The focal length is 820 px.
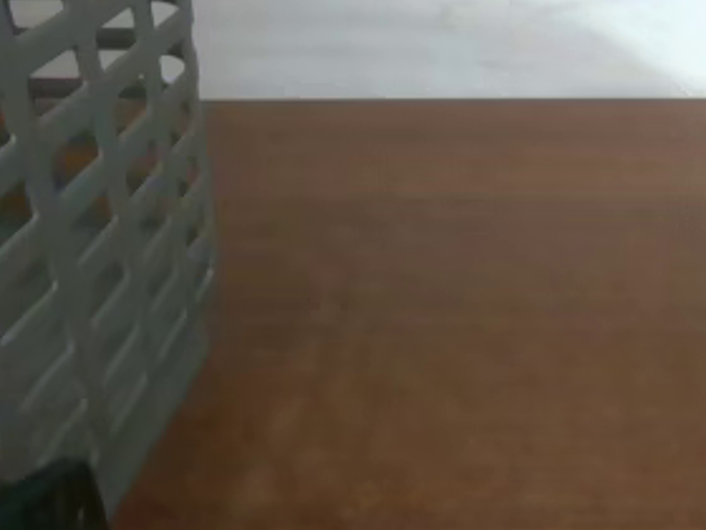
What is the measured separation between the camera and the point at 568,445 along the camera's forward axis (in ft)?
1.04

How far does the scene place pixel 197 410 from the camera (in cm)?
36.8

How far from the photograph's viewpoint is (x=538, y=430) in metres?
0.33

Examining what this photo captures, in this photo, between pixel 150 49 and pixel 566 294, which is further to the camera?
pixel 566 294

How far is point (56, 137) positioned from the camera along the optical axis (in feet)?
0.79

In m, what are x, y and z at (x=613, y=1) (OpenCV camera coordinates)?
(0.189, -0.192, 0.565)

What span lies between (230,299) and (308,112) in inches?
9.34

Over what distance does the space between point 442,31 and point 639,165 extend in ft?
0.64

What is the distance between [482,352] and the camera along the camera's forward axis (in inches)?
14.67

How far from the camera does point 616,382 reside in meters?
0.34

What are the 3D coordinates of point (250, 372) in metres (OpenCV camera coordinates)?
(-0.043, 0.047, 0.384)

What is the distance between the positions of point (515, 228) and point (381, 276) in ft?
0.27

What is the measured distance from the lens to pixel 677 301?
1.254 ft

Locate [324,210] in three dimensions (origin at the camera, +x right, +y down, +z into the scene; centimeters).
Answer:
(-1.5, -3.3, 49.9)

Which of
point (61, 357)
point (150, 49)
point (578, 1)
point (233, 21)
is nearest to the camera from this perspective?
point (61, 357)

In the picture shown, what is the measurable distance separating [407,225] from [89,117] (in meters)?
0.24

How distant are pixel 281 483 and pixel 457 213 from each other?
208 millimetres

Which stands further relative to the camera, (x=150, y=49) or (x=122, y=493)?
(x=122, y=493)

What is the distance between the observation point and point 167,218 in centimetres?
32.7

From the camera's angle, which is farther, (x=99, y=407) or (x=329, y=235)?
(x=329, y=235)

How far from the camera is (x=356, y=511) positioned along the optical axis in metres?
0.31

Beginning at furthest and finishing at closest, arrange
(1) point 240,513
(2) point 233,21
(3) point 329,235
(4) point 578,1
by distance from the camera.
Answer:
(2) point 233,21, (4) point 578,1, (3) point 329,235, (1) point 240,513

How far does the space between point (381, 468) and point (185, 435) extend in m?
0.08
